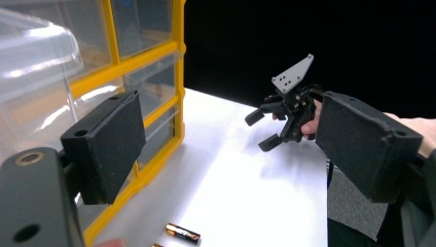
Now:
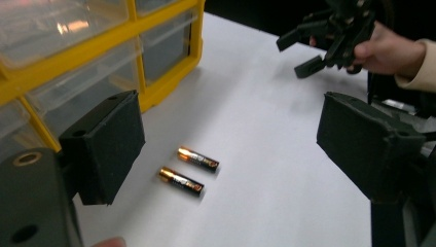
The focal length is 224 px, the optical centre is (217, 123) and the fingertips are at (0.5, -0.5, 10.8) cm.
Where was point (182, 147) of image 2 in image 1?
[170, 224]
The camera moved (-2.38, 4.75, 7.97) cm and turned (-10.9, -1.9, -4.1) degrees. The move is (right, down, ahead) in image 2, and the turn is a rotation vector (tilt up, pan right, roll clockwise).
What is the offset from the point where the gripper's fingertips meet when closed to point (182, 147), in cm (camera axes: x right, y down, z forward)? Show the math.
Match in image 1: (170, 224)
Lens distortion: small
Without the rotation = (170, 224) rotated by (10.9, 1.9, 4.1) degrees = (175, 173)
Disparity in y = 173 - 147 = 26 px
Pixels from centre = 173 - 123 = 50 px
Depth = (focal length × move down - pixels from centre × move ahead) / disparity = (224 × 4.75 - 50 × 7.97) / 26 = (1064 - 398.5) / 26 = 665.5 / 26 = 25.6 cm
Right of the camera = (x - centre x) × depth / focal length = (182 - 217) × 25.6 / 224 = -4.0 cm
Down from the camera = (y - centre y) × depth / focal length = (147 - 123) × 25.6 / 224 = 2.7 cm
From the fingertips = (right, down, depth) - fingertips = (-4.0, 2.7, 25.6) - (0.5, -0.5, 10.8) = (-4.5, 3.2, 14.8) cm
Between the fingers? no
